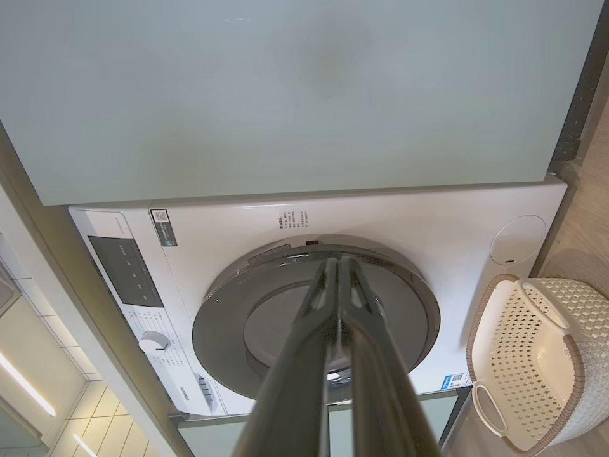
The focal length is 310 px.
1. Say the depth of the spot at (x=284, y=278). Give it in metres.
The spot at (x=284, y=278) sits about 0.504 metres away.
2. Which has the larger depth value, the spot at (x=583, y=47) or the spot at (x=42, y=180)?
The spot at (x=42, y=180) is the more distant one.
3. Can you tell if the spot at (x=23, y=16) is more than 0.8 metres away from the camera?
no
4. Depth to the spot at (x=269, y=78), please. Give it in metres.
Around 0.384 metres.
5. Please report the distance between the lens and the spot at (x=525, y=105). Give it in metres.
Depth: 0.400 metres.
6. Could you tell me how far apart the spot at (x=525, y=105) and the spot at (x=269, y=78) really are in metres?
I'd say 0.357 metres.
7. I need to know if the spot at (x=563, y=273) is closer than 0.4 metres to the camera.
no
8. So how far is the spot at (x=284, y=278) from the spot at (x=42, y=180) in metres?
I'd say 0.359 metres.
